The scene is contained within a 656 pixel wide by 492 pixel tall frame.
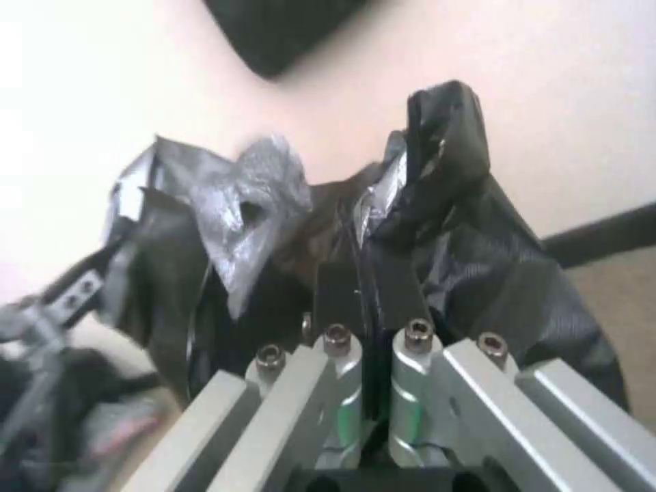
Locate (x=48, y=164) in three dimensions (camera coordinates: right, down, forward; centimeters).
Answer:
(-52.1, -11.2, 60.3)

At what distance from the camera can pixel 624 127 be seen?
1.425 feet

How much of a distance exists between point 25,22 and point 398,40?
0.524m

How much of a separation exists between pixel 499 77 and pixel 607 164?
19.0 cm

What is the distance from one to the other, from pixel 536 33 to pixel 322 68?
265mm

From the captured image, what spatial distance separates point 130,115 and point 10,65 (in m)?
0.179

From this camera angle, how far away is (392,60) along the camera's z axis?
1.436 feet

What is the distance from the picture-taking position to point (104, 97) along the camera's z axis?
0.515 metres

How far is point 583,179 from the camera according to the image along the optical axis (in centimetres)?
47.9

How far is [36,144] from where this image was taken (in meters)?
0.583

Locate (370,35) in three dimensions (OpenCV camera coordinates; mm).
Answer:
(51, -203, 426)

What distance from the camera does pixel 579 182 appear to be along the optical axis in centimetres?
48.3

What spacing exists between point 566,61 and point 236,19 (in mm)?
404

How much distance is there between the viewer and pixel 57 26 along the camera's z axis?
46.3 centimetres

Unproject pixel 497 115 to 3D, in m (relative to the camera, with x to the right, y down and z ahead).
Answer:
(0.228, -0.134, 0.453)

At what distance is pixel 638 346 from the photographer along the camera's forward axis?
16.36 inches

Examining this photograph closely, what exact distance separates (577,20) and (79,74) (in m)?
0.680

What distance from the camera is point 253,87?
48.1 centimetres
